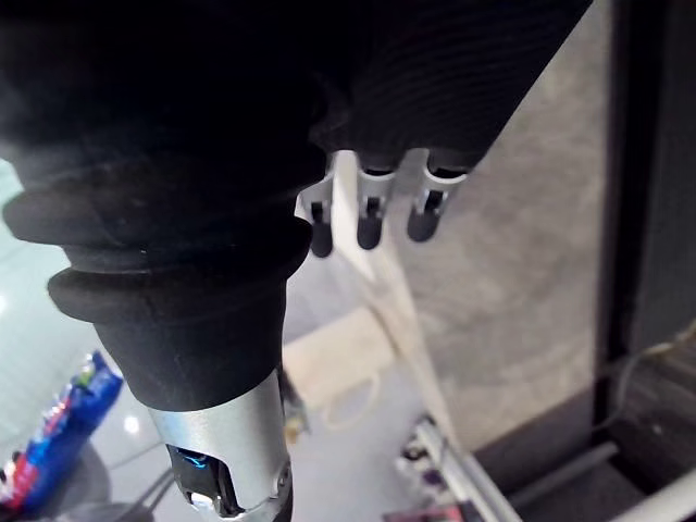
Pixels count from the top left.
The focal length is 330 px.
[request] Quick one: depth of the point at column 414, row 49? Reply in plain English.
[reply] Roughly 0.061 m.
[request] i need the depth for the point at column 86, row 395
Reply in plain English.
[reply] 0.266 m, roughly.
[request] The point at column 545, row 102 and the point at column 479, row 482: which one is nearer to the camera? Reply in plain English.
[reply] That would be the point at column 545, row 102.
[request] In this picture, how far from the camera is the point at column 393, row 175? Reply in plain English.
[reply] It's about 0.126 m away.
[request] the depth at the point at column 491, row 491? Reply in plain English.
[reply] About 0.816 m from the camera.
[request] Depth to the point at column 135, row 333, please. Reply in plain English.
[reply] 0.061 m from the camera.
